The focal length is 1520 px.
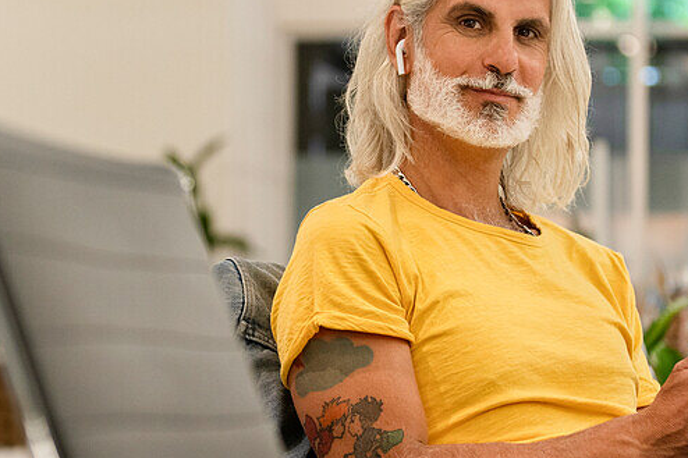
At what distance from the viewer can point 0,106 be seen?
659 cm

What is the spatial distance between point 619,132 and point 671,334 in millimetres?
4231

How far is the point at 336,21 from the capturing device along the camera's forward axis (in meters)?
7.30

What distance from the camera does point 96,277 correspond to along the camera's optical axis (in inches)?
39.7

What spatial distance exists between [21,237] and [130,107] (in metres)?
5.77

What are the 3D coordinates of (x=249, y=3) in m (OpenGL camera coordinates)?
(-0.43, 1.03, -6.89)

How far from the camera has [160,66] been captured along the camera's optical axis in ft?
21.8

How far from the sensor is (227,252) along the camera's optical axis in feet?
21.3

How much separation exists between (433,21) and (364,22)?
17 cm

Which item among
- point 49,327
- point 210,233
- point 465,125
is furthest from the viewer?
point 210,233

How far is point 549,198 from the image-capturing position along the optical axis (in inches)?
83.4

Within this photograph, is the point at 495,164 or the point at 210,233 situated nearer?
the point at 495,164

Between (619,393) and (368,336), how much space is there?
1.18ft

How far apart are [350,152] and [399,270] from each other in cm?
44

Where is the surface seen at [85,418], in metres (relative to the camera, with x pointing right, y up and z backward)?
(-0.16, -0.11, -0.91)

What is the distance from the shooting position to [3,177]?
925mm

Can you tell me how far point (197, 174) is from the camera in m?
6.43

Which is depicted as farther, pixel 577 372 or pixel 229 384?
pixel 577 372

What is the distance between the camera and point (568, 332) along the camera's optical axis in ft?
5.80

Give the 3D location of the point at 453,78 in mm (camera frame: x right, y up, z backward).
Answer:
(137, 190, -1920)

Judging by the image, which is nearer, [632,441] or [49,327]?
[49,327]

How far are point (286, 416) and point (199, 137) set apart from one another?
4987 mm

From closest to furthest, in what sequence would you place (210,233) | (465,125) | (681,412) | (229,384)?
(229,384), (681,412), (465,125), (210,233)
